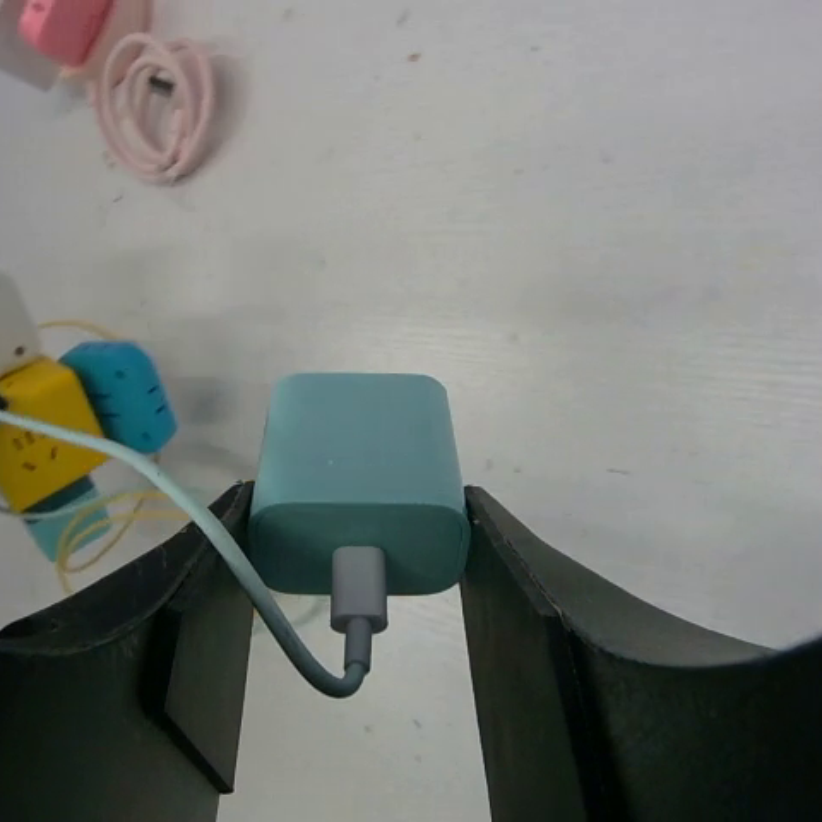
If a cover slid in from the right edge of the image, would the teal charger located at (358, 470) be hidden before or after the blue block located at (119, 375)?
Before.

In the camera view, does sliding the blue block located at (119, 375) away from the teal charger mean moving it left or right?
Left.

